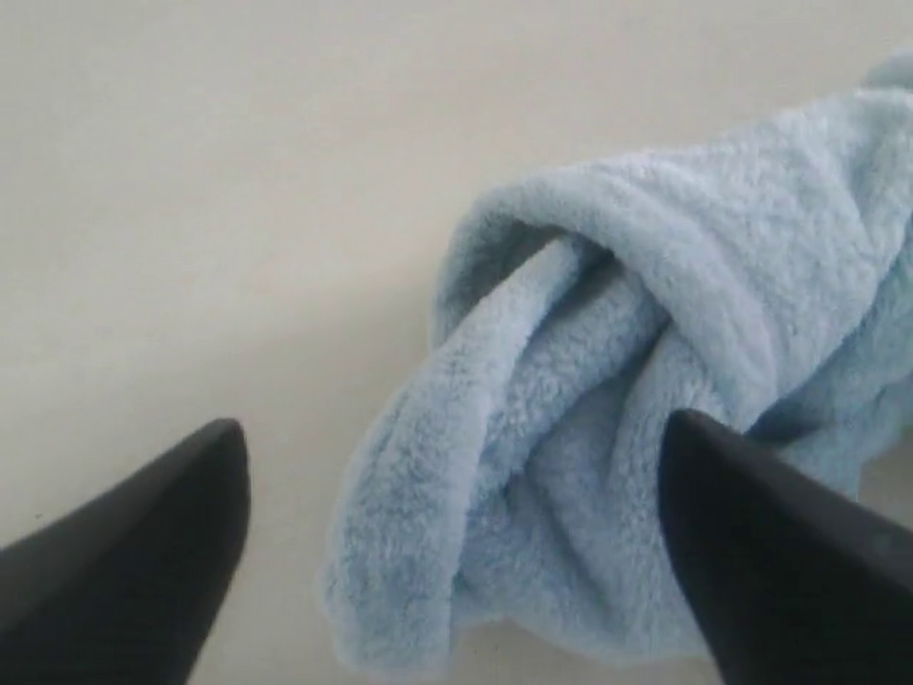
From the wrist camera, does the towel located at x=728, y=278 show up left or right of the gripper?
right
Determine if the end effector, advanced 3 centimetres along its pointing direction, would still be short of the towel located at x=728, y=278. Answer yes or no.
Yes
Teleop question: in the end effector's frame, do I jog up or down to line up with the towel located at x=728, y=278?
Up
